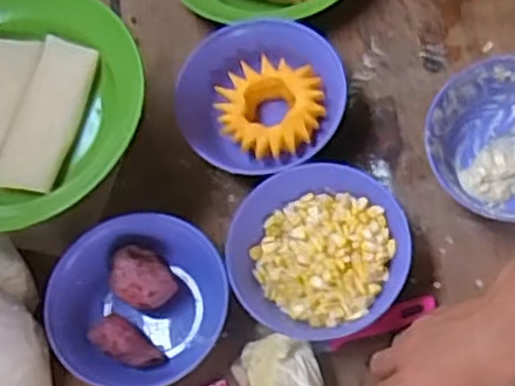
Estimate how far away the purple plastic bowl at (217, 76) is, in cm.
65.4
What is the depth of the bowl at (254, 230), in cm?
61.3
